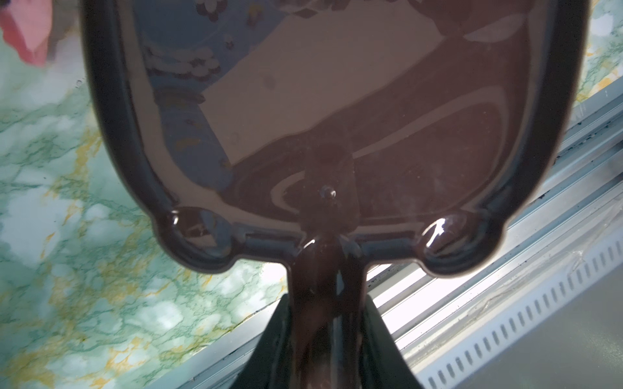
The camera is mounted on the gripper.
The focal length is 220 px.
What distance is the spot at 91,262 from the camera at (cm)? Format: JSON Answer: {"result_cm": 15.2}
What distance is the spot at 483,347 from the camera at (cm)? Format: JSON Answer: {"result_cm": 22.0}
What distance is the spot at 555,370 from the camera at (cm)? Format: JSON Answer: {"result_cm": 24.1}
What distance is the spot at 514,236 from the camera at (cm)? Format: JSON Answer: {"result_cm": 21.4}
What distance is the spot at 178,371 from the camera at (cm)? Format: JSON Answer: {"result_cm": 17.1}
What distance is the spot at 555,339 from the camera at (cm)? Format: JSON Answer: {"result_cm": 23.6}
